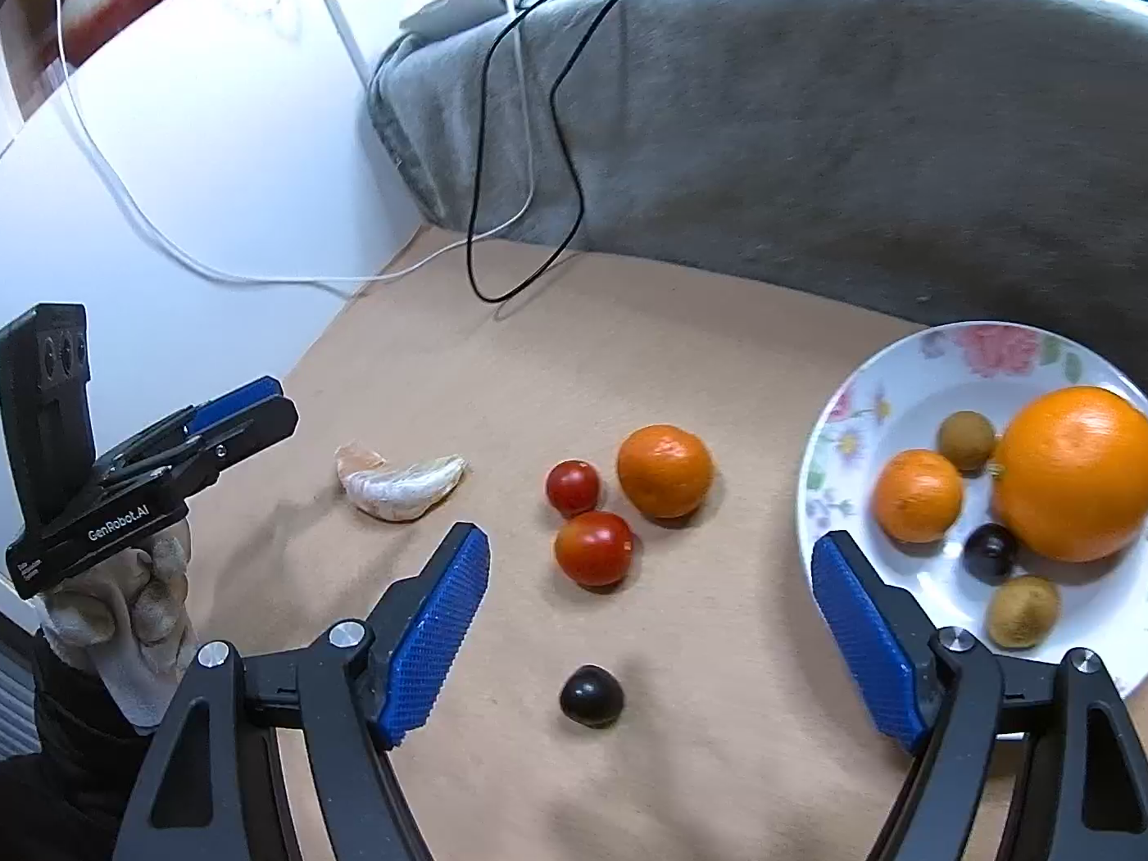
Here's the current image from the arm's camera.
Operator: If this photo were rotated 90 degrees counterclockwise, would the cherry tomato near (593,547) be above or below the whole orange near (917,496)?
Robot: below
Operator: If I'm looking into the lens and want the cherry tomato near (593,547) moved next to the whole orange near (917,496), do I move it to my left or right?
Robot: left
